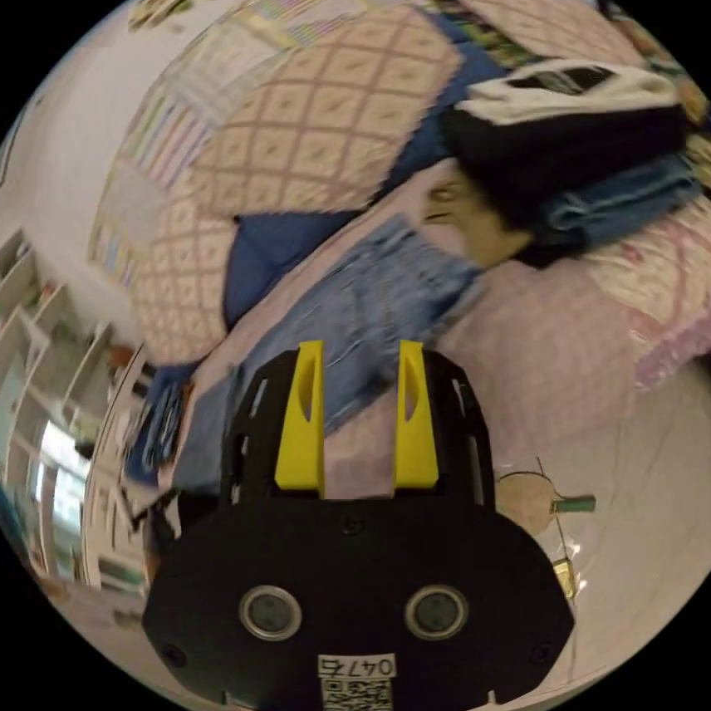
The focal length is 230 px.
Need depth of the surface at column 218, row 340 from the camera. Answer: about 99.8 centimetres
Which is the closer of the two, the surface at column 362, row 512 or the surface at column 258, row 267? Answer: the surface at column 362, row 512
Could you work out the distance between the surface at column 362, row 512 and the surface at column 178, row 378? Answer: about 160.9 centimetres
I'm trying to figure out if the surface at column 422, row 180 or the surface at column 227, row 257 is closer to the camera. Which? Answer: the surface at column 422, row 180
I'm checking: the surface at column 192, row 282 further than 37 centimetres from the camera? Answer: yes
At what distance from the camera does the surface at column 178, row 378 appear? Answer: about 121.2 centimetres
